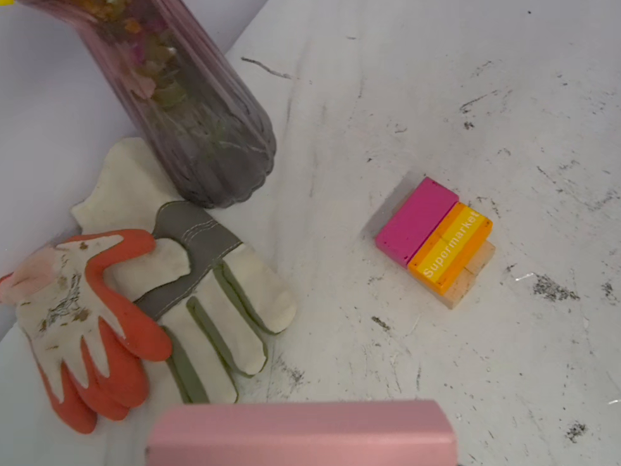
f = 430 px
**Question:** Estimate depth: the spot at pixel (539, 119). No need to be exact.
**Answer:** Looks like 35 centimeters.

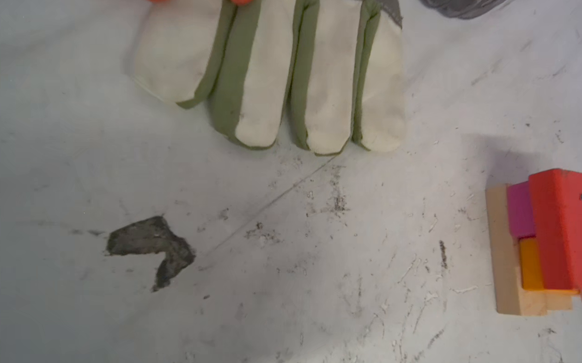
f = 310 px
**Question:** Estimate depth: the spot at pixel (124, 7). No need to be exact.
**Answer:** Looks like 15 centimeters.

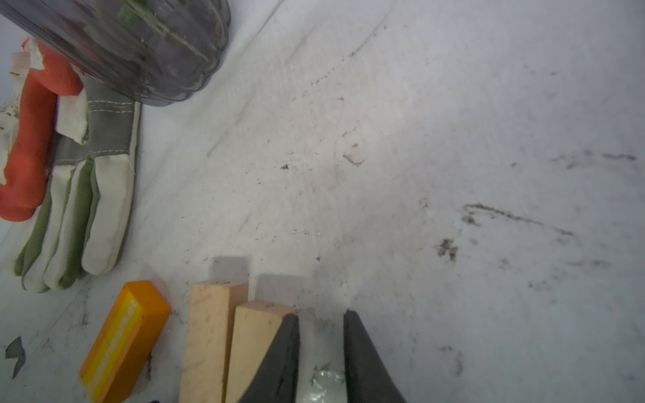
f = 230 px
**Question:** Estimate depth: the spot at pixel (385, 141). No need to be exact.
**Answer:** Looks like 11 centimeters.

